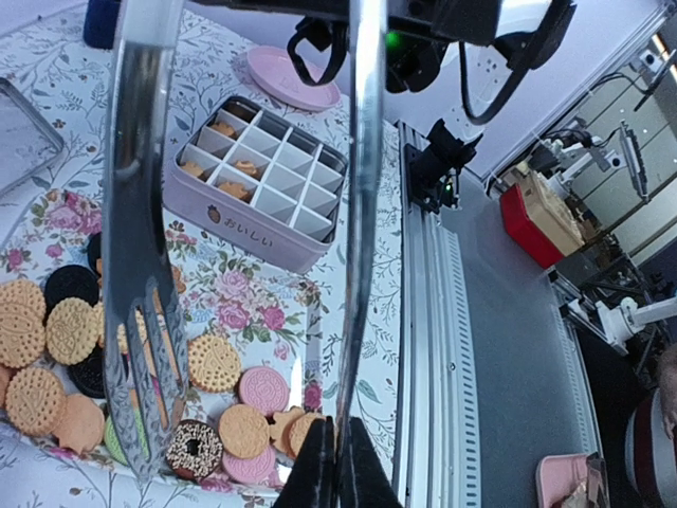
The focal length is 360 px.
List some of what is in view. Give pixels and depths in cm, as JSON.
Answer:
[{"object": "cookies", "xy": [215, 363], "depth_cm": 26.2}]

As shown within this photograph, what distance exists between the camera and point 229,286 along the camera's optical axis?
0.328m

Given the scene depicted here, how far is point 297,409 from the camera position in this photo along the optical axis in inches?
10.75

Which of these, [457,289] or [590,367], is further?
[590,367]

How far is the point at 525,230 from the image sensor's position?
78.0 centimetres

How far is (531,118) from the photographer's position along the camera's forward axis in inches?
30.31

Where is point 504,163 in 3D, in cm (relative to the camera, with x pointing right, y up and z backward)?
(44.9, 22.7, -87.0)

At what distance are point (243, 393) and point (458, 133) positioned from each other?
51.5 centimetres

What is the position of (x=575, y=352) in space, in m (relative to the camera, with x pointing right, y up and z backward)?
(0.553, -0.238, -0.680)

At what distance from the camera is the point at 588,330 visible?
2.487 ft

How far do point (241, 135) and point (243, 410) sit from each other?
28.8cm

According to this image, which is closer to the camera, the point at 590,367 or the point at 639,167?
the point at 639,167

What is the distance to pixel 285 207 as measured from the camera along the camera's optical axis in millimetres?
372

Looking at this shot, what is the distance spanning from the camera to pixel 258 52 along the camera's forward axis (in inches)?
23.89

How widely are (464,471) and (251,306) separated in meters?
0.303

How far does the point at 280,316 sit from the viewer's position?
341 millimetres

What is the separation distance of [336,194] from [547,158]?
122.7 centimetres

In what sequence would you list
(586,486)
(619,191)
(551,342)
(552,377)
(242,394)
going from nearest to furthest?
1. (242,394)
2. (586,486)
3. (552,377)
4. (551,342)
5. (619,191)
